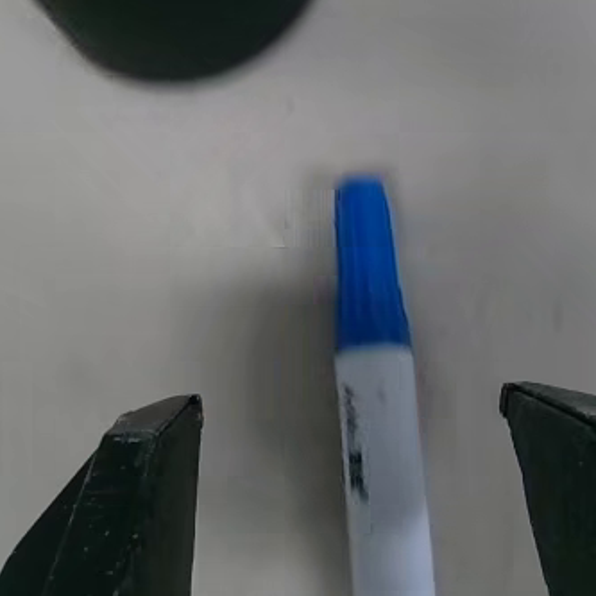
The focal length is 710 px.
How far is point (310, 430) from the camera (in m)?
0.129
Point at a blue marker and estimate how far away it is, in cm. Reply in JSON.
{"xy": [389, 537], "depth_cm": 11.4}
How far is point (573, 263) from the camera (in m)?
0.128
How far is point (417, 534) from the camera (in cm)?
11.5
